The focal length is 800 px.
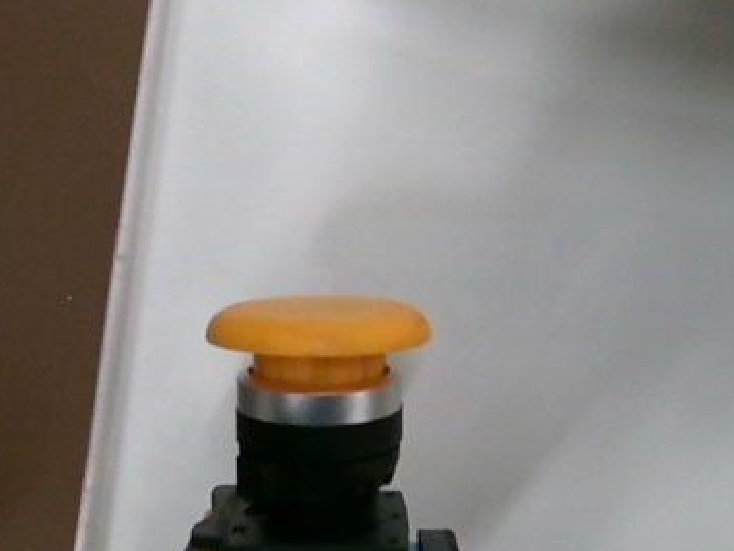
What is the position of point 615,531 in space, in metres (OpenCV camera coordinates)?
(0.066, 0.067, 0.208)

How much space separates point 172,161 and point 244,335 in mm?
71

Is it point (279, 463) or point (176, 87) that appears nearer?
point (279, 463)

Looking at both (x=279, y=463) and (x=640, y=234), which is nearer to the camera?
(x=279, y=463)

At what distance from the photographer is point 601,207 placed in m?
0.200

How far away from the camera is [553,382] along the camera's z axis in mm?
205

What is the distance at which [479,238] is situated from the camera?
201mm

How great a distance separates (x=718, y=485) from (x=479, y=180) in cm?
10.2

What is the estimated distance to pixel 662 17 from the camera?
0.644ft

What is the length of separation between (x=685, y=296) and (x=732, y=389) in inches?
1.09

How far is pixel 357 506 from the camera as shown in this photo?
138 mm

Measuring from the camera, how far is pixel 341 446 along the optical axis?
0.444 ft

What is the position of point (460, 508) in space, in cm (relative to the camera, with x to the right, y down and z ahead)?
(2.5, 6.1, 20.8)

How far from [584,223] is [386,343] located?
0.276ft

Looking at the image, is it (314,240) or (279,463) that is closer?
(279,463)

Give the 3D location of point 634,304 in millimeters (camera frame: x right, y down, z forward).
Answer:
(68, 7, 203)

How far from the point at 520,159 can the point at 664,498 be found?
0.096 metres

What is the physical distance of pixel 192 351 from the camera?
200mm

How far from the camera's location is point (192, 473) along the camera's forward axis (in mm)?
204

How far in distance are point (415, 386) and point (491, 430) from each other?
2.3 cm

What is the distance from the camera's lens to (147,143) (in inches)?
7.56
